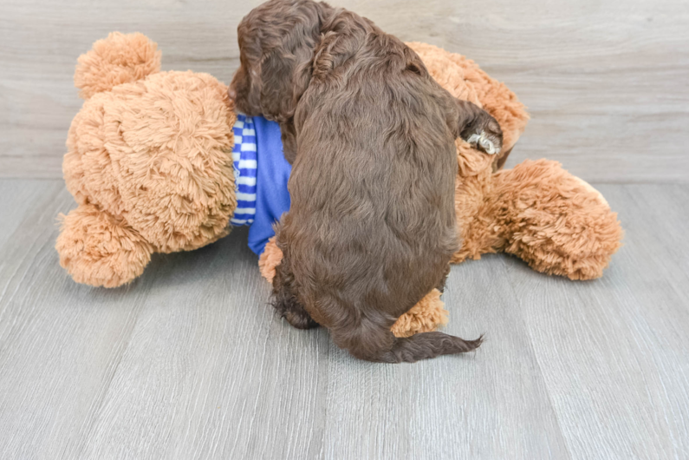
The photo places the chocolate brown puppy at a depth of 526 millimeters.
Looking at the surface at (659, 36) and the tan teddy bear, the camera sits closer to the tan teddy bear.
The surface at (632, 20) is at a depth of 740 millimeters.
The distance of the chocolate brown puppy located at (358, 172) from the tan teddy bear located at (194, 201) is about 158 millimeters.
The straight-line distance between the surface at (405, 149) and the surface at (632, 20) is 342 millimeters.
Measured from the camera, the surface at (405, 149) is 531 millimeters away.
